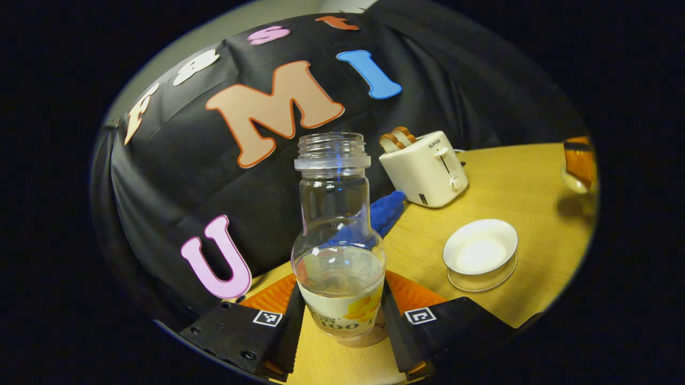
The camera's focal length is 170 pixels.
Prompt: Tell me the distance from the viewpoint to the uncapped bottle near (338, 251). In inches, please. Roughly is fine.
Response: 3 inches

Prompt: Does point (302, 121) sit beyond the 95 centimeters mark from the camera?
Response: No

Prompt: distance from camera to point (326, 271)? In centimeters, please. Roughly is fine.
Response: 8 centimeters

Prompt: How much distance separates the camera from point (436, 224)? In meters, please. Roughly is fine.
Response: 0.29 meters

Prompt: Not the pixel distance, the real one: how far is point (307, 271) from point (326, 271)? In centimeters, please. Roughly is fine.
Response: 1 centimeter

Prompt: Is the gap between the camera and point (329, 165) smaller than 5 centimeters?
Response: No

